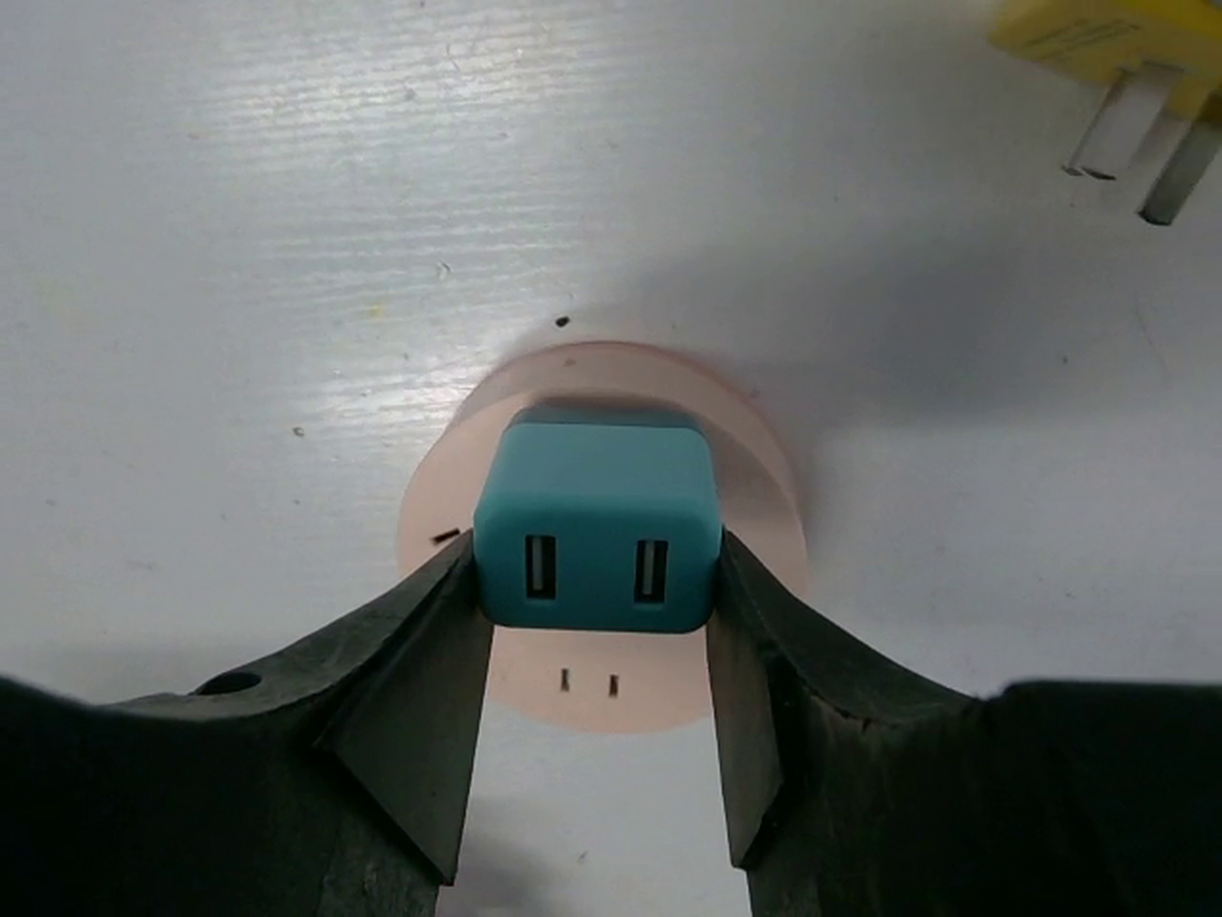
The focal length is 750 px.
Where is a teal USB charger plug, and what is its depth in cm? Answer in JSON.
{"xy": [600, 511], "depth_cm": 12.2}
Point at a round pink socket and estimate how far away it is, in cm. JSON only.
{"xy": [579, 679], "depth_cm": 19.1}
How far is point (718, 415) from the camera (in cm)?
16.8
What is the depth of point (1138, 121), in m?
0.135
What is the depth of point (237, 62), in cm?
16.7
